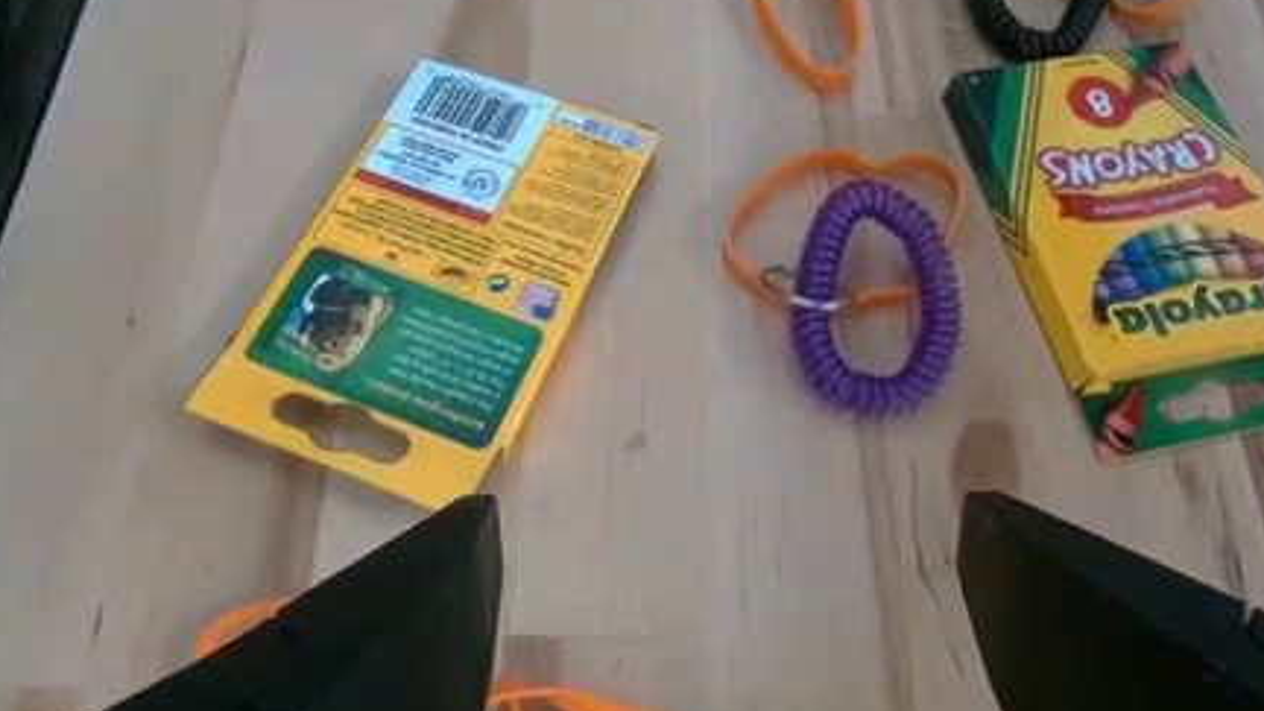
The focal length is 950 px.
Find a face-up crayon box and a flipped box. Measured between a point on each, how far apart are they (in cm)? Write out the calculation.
Face-up crayon box: at (1180, 258), depth ~ 24.0 cm
Flipped box: at (425, 282), depth ~ 23.0 cm
Gap across the image ~ 19.0 cm
Depth gap = 24.0 - 23.0 = 1.0 cm
Total distance = sqrt(gap across the image**2 + depth gap**2) = sqrt(19.0**2 + 1.0**2) = 19.0 cm
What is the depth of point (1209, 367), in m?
0.236
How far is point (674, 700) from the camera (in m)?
0.200
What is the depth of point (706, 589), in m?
0.211
